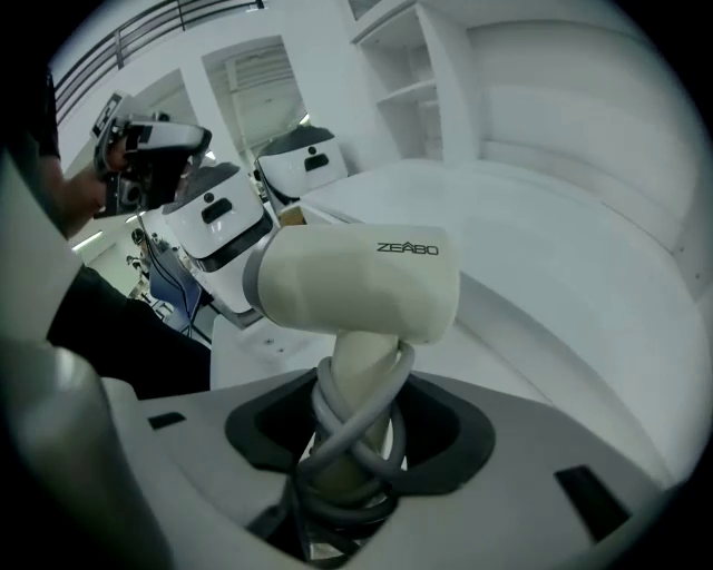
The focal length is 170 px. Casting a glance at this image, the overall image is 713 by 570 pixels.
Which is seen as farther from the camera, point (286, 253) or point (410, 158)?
point (410, 158)

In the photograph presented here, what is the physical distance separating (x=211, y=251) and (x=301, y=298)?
3.006 feet

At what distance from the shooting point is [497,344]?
169 mm

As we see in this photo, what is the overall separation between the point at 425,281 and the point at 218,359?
22.8 cm

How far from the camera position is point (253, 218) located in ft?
2.574

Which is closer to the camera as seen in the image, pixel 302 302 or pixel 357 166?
pixel 302 302

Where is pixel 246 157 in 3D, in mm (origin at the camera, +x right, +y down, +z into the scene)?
(-2882, -3316, 3269)

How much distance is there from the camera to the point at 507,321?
4.71 inches

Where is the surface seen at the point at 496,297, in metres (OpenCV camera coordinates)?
(0.110, 0.010, 0.111)

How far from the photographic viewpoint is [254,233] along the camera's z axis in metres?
0.819

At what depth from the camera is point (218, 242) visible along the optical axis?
0.680 meters

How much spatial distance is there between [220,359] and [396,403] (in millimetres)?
197

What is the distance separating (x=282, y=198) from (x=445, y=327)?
3.778 ft

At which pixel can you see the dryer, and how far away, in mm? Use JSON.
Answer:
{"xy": [357, 291], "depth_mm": 83}

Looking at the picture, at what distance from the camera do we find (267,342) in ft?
0.743

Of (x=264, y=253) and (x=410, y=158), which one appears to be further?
(x=410, y=158)

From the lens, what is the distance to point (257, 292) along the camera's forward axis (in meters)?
0.093

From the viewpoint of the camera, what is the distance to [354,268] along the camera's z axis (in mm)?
85
